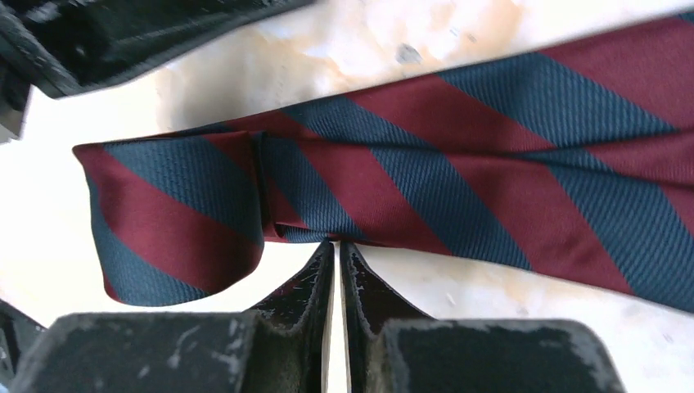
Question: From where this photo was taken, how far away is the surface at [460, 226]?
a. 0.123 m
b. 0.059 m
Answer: a. 0.123 m

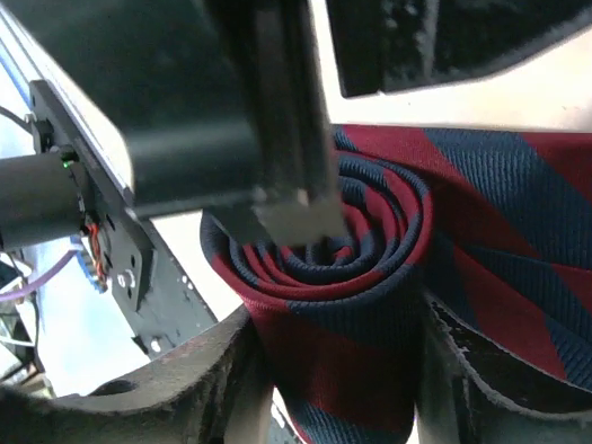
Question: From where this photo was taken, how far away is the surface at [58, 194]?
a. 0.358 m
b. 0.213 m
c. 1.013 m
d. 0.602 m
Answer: a. 0.358 m

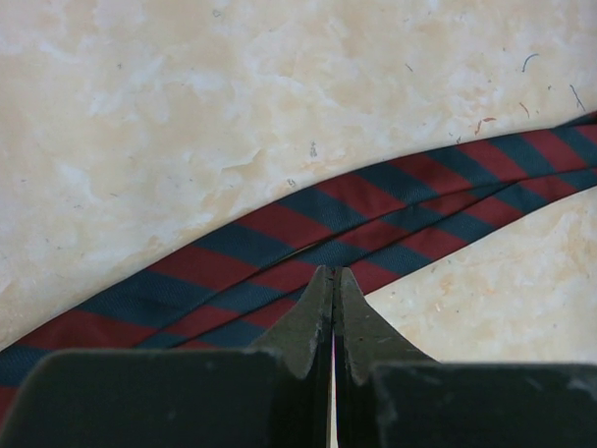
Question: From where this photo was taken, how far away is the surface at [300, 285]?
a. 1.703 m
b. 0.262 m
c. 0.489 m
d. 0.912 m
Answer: b. 0.262 m

